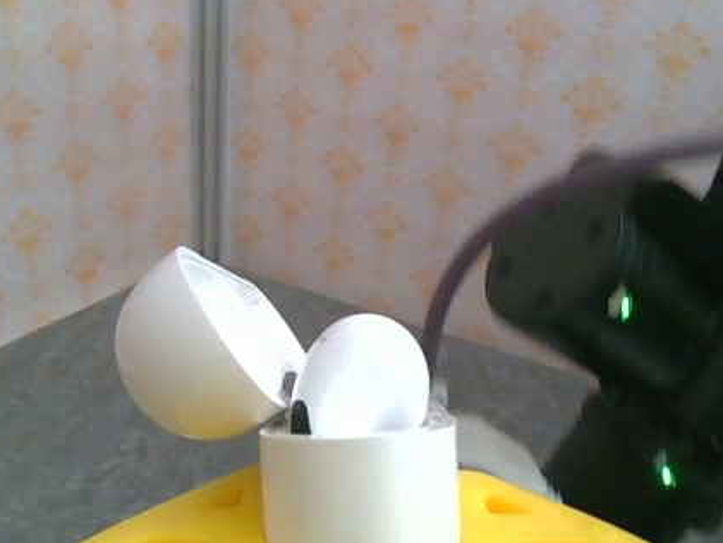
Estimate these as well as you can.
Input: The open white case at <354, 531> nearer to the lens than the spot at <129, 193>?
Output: Yes.
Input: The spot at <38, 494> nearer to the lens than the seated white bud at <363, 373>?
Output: No.
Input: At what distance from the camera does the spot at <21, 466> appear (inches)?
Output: 20.9 in.
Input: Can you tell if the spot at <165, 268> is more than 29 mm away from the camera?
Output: Yes.
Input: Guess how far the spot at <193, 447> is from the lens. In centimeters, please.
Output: 57.0 cm.
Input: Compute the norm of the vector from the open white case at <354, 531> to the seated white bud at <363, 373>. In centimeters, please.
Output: 1.6 cm.
